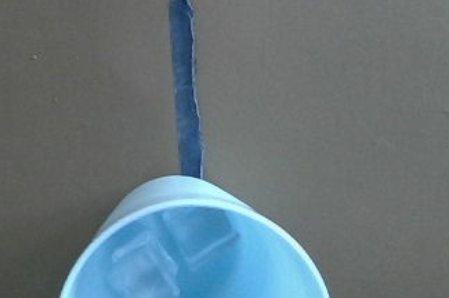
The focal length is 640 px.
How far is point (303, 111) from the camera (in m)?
0.256
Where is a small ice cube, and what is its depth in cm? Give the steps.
Position in the image: (141, 276)
Edge pixels: (118, 293), (170, 257)
Span in pixels = √((170 - 118)² + (293 - 257)²) = 63 px
Real span ≈ 2.5 cm
Depth = focal length × real span / span in pixels = 640 × 2.5 / 63 = 25.4 cm
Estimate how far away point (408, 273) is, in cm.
25.8
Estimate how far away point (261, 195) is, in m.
0.257
